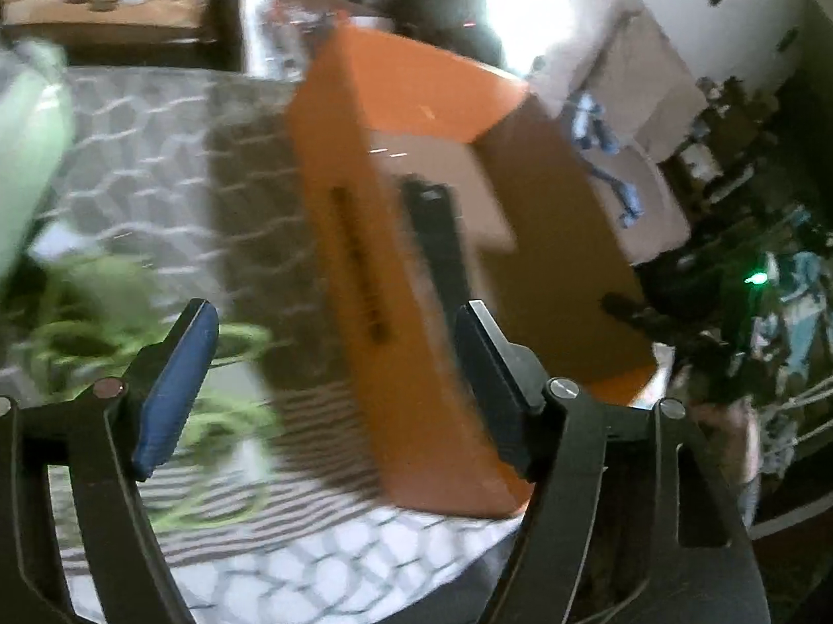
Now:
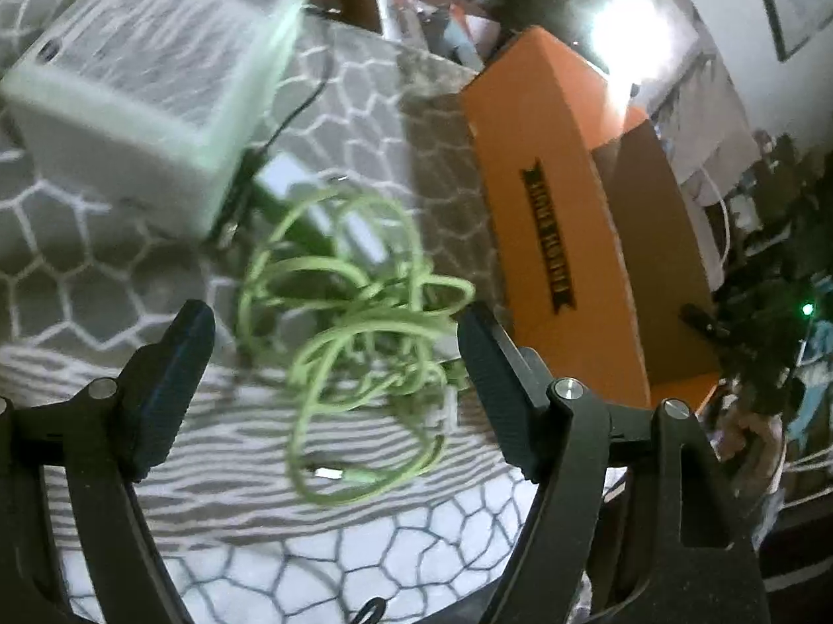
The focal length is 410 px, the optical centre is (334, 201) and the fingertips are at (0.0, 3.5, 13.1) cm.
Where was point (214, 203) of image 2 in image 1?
out of view
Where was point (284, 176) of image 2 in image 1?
[57, 244]
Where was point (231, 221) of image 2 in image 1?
[23, 291]
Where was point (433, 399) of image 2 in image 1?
[225, 451]
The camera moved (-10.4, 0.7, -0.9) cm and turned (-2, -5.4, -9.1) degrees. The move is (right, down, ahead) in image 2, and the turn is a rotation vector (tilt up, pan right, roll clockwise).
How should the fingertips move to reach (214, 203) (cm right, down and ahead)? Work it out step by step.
Same point in image 1: out of view, so can't triangulate
Depth ≈ 15.8 cm
Right of the camera ≈ -4.8 cm
Down from the camera ≈ 0.1 cm
Offset = (right, down, depth) − fingertips = (-4.8, 0.1, 15.8) − (0.0, 3.5, 13.1) = (-4.8, -3.4, 2.7) cm
Would the fingertips close on that exact spot? no
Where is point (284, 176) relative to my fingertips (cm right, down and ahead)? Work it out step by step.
Same point in image 1: (57, 244)
Lens distortion: too large to triangulate
Depth ≈ 19.6 cm
Right of the camera = (x − centre x) × depth ÷ focal length = (284 − 334) × 19.6 ÷ 410 = -2.4 cm
Down from the camera = (y − centre y) × depth ÷ focal length = (176 − 201) × 19.6 ÷ 410 = -1.2 cm
Offset = (right, down, depth) − fingertips = (-2.4, -1.2, 19.6) − (0.0, 3.5, 13.1) = (-2.4, -4.7, 6.5) cm
Would the fingertips close on that exact spot? no
